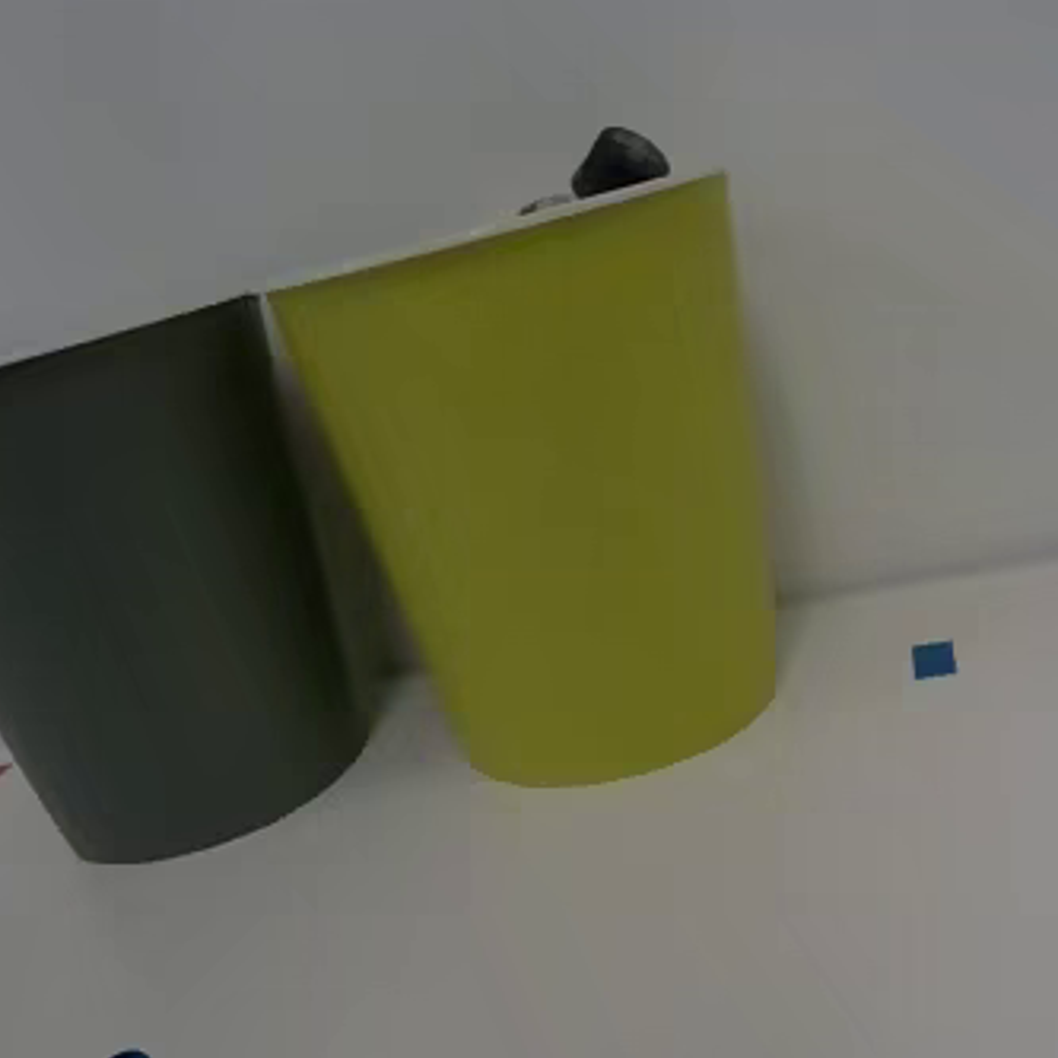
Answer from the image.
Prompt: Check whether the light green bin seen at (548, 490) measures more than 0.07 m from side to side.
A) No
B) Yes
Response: B

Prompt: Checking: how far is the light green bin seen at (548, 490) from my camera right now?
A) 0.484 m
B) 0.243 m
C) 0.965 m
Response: A

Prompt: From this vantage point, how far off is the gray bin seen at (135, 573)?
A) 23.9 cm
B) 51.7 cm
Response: B

